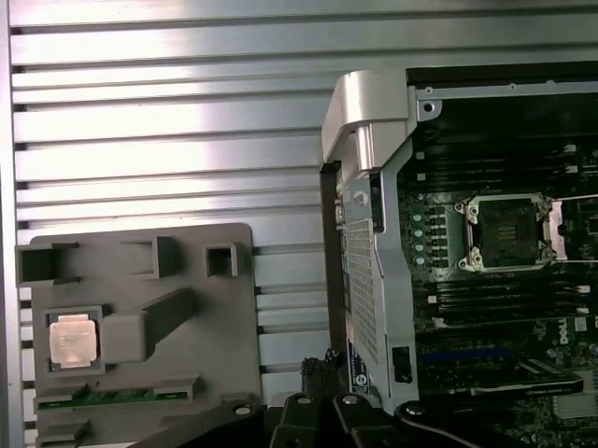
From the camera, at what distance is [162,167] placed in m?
0.373

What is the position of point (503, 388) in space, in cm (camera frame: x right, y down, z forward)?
(16.0, 12.5, 28.6)

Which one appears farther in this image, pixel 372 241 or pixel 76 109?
pixel 76 109

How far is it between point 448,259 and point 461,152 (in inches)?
4.14

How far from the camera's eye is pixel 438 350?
0.355 metres

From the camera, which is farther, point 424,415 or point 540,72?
point 540,72

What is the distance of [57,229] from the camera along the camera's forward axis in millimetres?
371

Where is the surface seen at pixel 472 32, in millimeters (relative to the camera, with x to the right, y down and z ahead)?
(182, -206, 383)

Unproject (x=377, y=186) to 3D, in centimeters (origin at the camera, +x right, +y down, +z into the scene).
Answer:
(4.8, -2.6, 22.4)

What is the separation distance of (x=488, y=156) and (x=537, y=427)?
27.1cm

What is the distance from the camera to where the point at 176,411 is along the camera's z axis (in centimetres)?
36.0

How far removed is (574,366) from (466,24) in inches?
14.27

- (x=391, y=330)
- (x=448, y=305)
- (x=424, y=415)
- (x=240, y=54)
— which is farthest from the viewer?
(x=240, y=54)

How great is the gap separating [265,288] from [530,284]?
260 millimetres

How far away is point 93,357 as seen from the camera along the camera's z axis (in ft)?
1.133

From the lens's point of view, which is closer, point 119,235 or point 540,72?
point 540,72

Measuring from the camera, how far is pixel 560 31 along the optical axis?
1.263ft

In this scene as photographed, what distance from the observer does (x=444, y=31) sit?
0.382m

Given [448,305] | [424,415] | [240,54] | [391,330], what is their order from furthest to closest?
[240,54], [448,305], [391,330], [424,415]

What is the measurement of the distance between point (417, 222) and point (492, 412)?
19.8cm

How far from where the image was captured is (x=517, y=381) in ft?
0.953

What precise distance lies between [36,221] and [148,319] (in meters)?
0.227

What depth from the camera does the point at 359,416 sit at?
103 mm
